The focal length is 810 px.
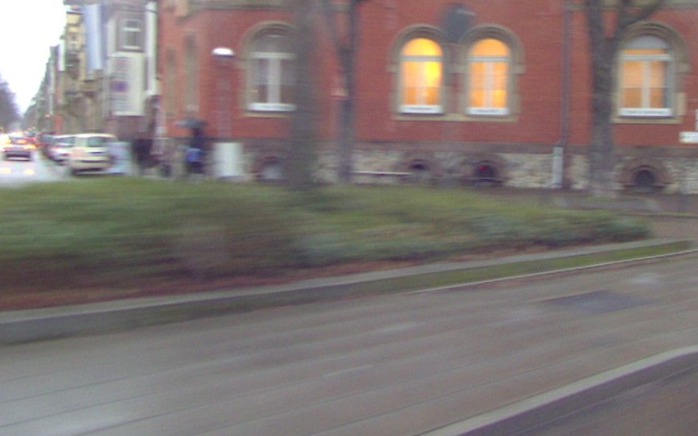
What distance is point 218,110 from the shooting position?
24.3 metres

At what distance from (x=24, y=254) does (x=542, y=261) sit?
5.68 metres

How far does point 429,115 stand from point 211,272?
1844 centimetres

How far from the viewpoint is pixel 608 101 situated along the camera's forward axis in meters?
20.4

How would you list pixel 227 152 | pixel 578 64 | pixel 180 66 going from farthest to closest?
pixel 180 66, pixel 578 64, pixel 227 152

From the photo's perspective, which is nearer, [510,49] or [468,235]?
[468,235]

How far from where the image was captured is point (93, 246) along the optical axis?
591 cm

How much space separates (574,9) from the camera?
2345cm

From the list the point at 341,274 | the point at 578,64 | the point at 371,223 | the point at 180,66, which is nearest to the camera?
the point at 341,274

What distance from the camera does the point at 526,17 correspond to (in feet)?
78.4

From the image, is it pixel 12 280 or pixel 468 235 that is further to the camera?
pixel 468 235

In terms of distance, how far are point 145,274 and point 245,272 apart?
34.2 inches

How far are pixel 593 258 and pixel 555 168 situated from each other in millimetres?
14488

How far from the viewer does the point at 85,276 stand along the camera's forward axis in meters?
6.06

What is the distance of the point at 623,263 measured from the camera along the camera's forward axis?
10.3 meters

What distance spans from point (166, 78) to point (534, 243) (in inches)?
950

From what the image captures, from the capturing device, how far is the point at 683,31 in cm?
2274

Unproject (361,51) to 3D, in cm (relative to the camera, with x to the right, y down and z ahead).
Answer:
(38, -486, 2446)

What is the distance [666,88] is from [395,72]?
7898mm

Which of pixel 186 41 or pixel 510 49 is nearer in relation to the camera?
pixel 510 49

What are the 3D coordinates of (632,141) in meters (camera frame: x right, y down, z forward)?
(8.04, -2.14, 23.40)

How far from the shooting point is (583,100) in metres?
23.6

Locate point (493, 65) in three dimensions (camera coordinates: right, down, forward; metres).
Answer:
(4.41, -4.48, 24.64)
